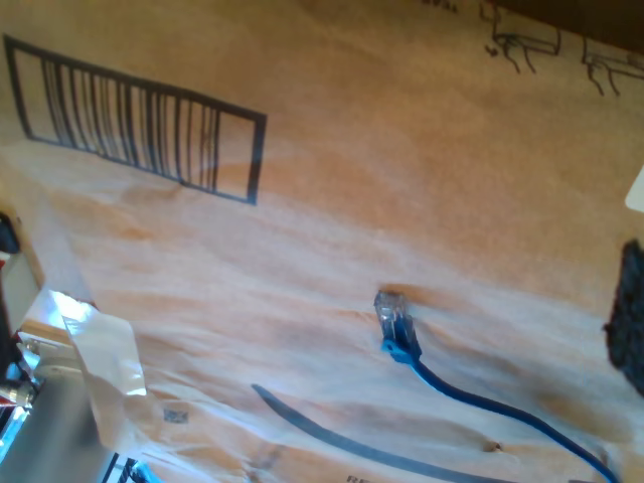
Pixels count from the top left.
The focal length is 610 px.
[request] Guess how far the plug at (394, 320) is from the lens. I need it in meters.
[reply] 0.258 metres
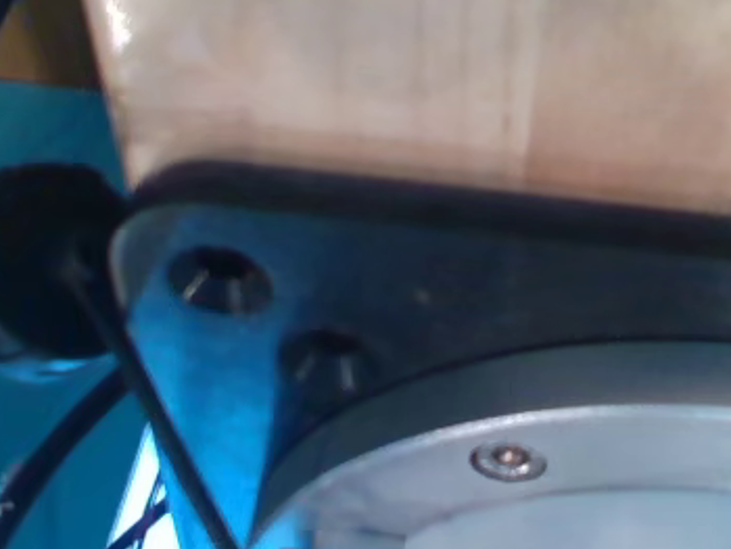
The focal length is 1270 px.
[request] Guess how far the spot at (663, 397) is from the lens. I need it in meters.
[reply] 0.121 metres
